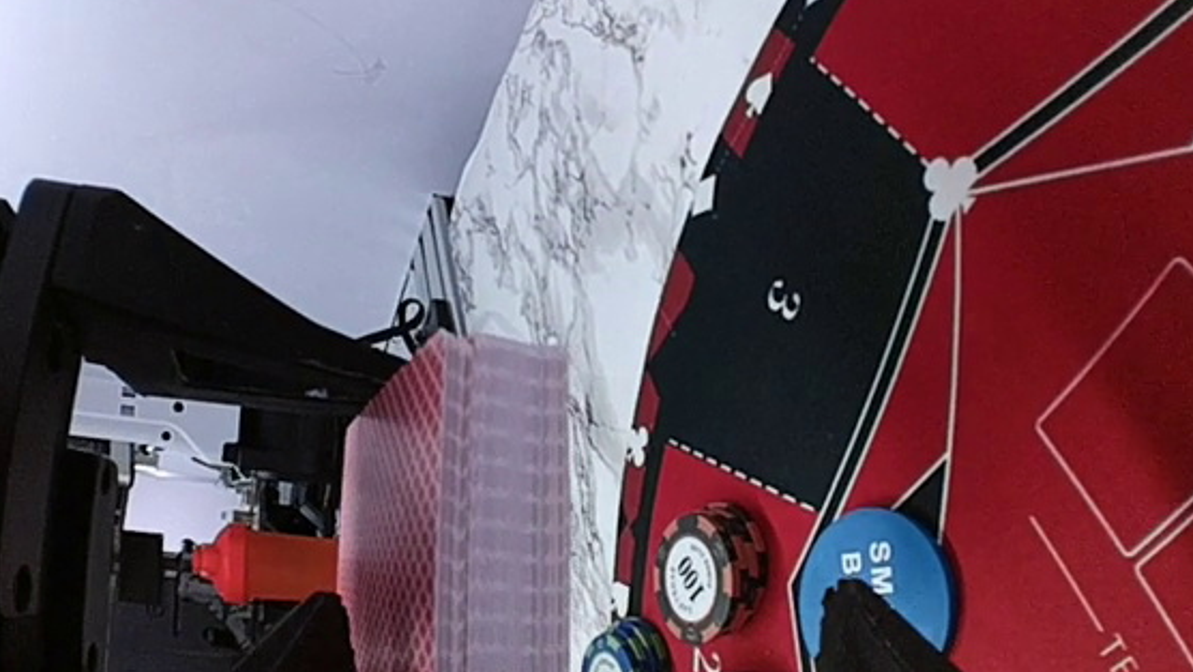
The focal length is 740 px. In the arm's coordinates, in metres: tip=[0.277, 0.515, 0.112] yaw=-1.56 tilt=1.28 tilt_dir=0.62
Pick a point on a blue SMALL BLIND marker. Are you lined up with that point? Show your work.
Blue SMALL BLIND marker: pixel (882, 550)
Where the gripper would land if lowered straight down: (589, 631)
Offset right in the picture ≈ -0.023 m (measured in the arm's xy plane; from this camera angle, the point appears right of the landing spot)
Offset up in the picture ≈ 0.010 m
Picture right, in the arm's axes = (cos(yaw), sin(yaw)) = (cos(-1.56), sin(-1.56)) = (0.011, -1.000)
Picture up, in the arm's axes = (-sin(yaw), cos(yaw)) = (1.000, 0.011)
Move = offset right * picture right + offset up * picture up = -0.023 * (0.011, -1.000) + 0.010 * (1.000, 0.011) = (0.010, 0.023) m
Goal = tip + move = (0.277, 0.515) + (0.010, 0.023) = (0.287, 0.538) m
Length of the move = sqrt(0.010^2 + 0.023^2) = 0.025 m
Lined up (within 0.02 m)? 0.025 >= 0.02, so no
